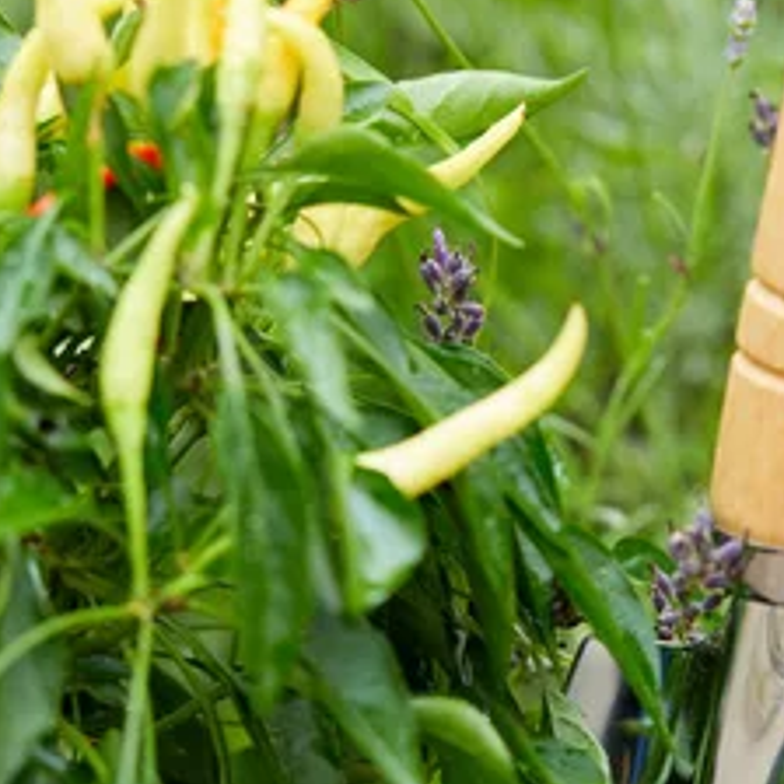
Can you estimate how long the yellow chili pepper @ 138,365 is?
About 5.7 centimetres
